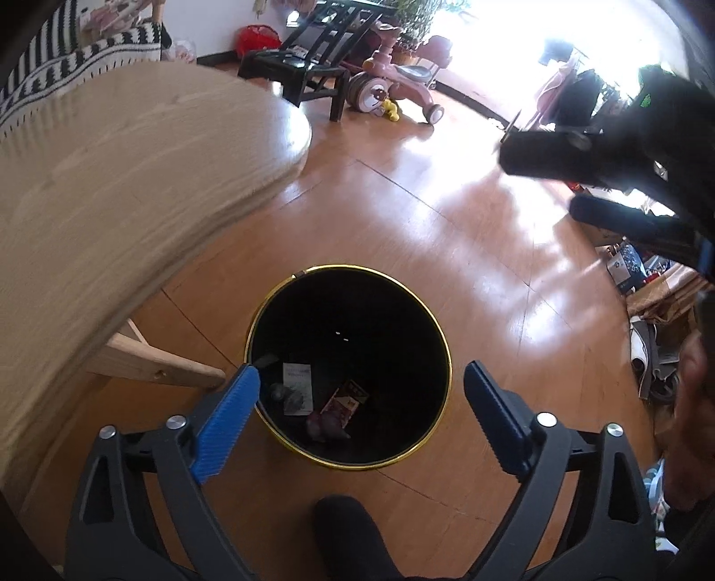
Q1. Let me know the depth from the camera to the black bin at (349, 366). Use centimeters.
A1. 53.2 centimeters.

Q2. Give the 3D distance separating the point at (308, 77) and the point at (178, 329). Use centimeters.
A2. 95.3 centimeters.

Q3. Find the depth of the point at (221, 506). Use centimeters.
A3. 33.5 centimeters.

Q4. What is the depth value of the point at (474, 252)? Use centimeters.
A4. 92.0 centimeters.

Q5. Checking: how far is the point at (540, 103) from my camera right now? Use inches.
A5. 57.7 inches.

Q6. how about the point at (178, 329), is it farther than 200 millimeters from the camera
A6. Yes.

